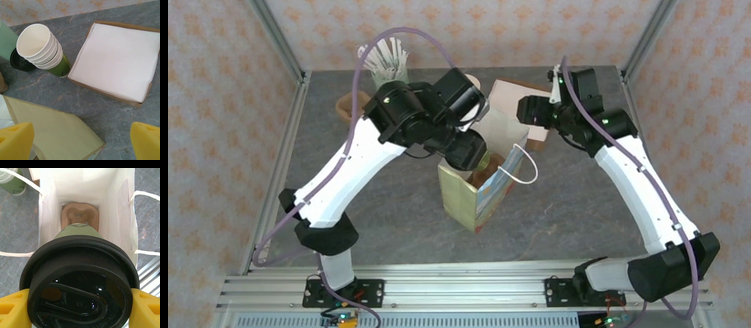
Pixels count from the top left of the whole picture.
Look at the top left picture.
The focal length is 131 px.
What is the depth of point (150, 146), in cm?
6.8
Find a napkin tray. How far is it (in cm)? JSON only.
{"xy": [118, 62], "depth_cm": 35.5}
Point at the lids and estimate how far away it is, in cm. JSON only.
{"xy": [20, 63], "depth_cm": 47.0}
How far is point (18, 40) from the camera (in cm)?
30.8
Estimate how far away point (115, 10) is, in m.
0.475
